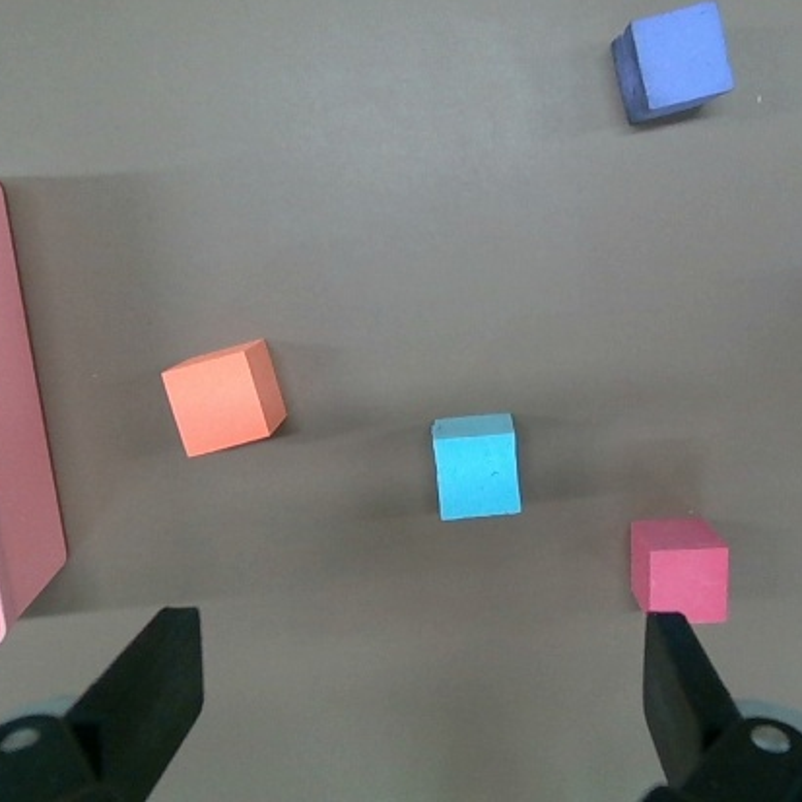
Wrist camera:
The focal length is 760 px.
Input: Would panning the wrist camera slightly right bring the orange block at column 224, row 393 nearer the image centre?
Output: no
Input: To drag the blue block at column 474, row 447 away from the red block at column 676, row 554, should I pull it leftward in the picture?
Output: yes
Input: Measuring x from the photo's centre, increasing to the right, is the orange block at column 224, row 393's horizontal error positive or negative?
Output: negative
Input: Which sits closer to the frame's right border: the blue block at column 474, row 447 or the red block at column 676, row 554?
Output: the red block
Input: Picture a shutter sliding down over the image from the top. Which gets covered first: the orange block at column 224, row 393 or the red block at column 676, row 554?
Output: the orange block
